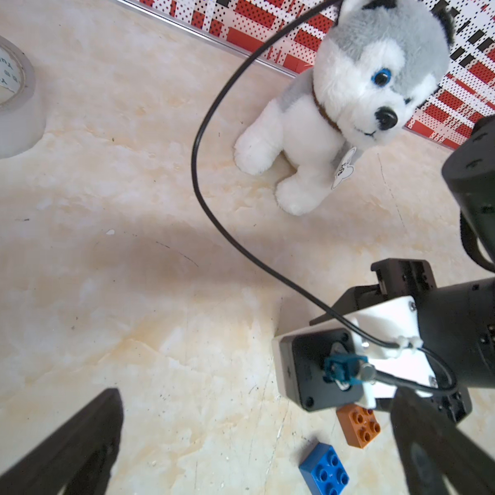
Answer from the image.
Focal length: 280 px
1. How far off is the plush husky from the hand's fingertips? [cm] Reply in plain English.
It measures 24.6 cm.
